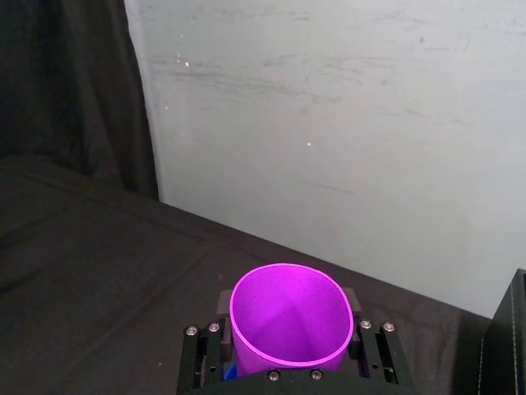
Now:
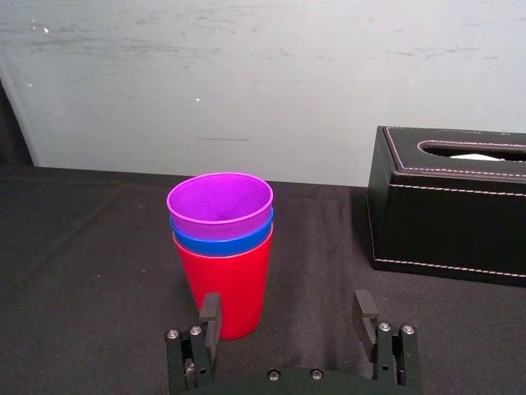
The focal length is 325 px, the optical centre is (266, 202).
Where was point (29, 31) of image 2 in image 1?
[174, 64]
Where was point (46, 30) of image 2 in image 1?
[187, 64]
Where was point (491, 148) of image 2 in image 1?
out of view
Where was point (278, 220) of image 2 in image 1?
hidden
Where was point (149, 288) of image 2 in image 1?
out of view
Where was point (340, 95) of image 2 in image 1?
[476, 167]
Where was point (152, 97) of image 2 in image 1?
[265, 134]
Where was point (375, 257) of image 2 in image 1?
out of view
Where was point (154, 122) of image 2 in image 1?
[263, 158]
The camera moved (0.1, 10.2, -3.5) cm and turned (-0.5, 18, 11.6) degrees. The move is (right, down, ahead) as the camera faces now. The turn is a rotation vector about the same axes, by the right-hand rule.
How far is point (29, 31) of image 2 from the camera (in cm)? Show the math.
Same point in image 1: (174, 64)
Lens distortion: small
Corrected for the turn = (174, 64) rotated by (0.5, -18, -11.6) degrees = (15, 73)
Disparity in y = 73 − 31 = 42 px
Pixels from centre = 73 − 202 = -129 px
Depth = (focal length × move down − pixels from centre × move ahead) / disparity = (325 × 10.2 − (-129) × (-3.5)) / 42 = (3315 − 451.5) / 42 = 2863.5 / 42 = 68.2 cm
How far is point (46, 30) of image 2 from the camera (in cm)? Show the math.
Same point in image 1: (187, 64)
Lens distortion: small
Corrected for the turn = (187, 64) rotated by (0.5, -18, -11.6) degrees = (33, 72)
Disparity in y = 72 − 30 = 42 px
Pixels from centre = 72 − 202 = -130 px
Depth = (focal length × move down − pixels from centre × move ahead) / disparity = (325 × 10.2 − (-130) × (-3.5)) / 42 = (3315 − 455) / 42 = 2860 / 42 = 68.1 cm
